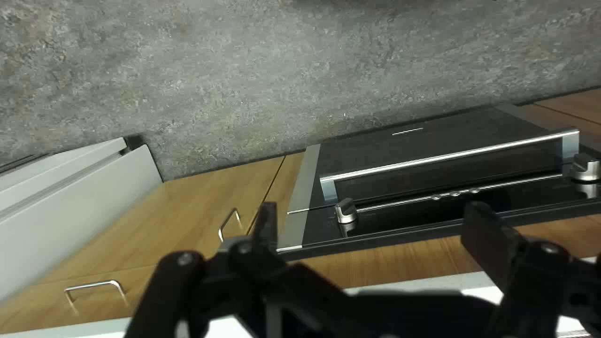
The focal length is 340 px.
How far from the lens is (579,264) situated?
11.3 cm

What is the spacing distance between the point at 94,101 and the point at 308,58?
874 millimetres

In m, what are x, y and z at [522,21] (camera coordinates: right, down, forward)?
(0.681, -0.457, 1.065)

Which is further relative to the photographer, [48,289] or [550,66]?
[550,66]

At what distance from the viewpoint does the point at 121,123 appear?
1384 millimetres

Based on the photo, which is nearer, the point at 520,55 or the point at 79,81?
the point at 520,55

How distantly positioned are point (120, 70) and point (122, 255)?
33.29 inches

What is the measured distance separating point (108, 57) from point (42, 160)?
0.460m

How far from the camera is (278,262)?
106mm

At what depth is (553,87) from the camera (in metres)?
1.127

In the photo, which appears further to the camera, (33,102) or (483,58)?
(33,102)

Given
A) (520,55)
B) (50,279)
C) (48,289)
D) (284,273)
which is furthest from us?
(520,55)

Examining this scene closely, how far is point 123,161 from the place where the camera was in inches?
47.88

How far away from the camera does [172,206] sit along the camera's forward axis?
999 mm

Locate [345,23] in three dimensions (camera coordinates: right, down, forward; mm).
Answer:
(144, -480, 1132)

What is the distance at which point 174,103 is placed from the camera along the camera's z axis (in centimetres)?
132.0

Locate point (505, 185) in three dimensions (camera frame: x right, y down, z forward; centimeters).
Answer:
(35.1, 2.8, 59.3)

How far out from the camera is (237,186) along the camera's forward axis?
1.016 metres

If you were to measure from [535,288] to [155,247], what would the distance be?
774mm

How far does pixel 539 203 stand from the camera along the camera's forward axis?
20.34 inches

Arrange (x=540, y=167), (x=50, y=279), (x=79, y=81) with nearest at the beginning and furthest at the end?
(x=540, y=167) < (x=50, y=279) < (x=79, y=81)

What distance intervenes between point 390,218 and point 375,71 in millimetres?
735

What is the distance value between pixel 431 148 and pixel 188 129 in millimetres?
960
